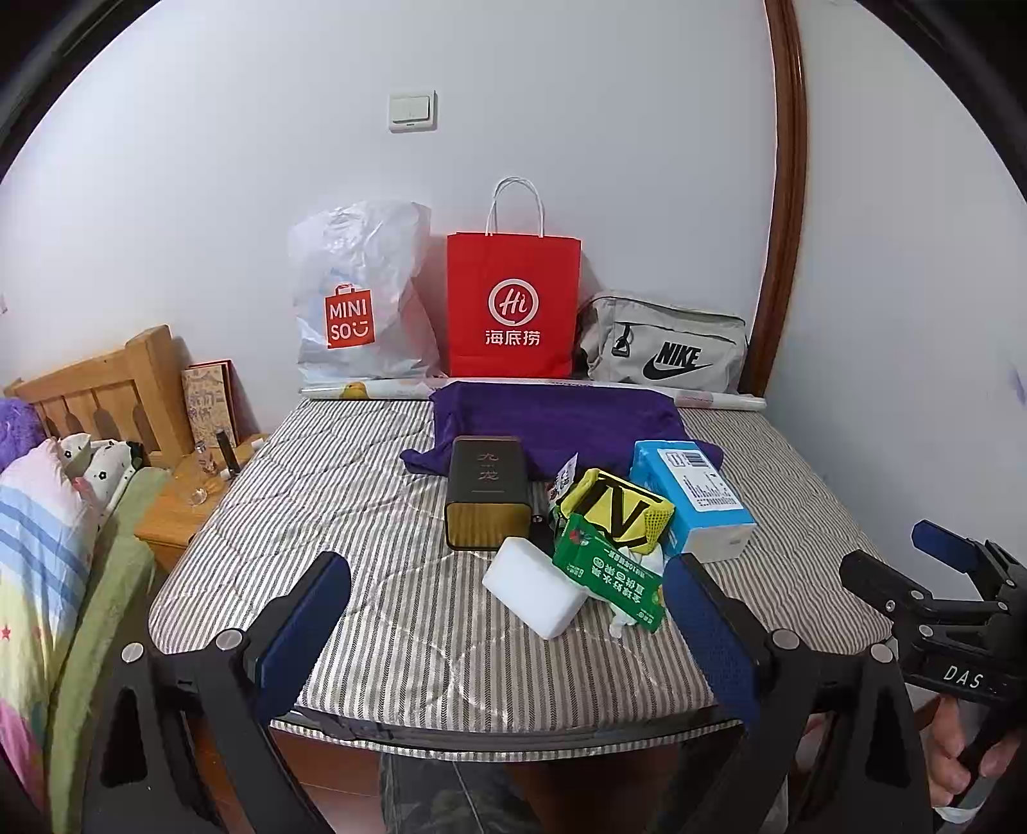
To set a block down between the white sponge block at (533, 594) and the blue tissue pack in the image, which side of the white sponge block at (533, 594) should it go on, right or left?
=> Right
Which half of the photo, right or left, would you crop off to get rid of the blue tissue pack?
=> Right
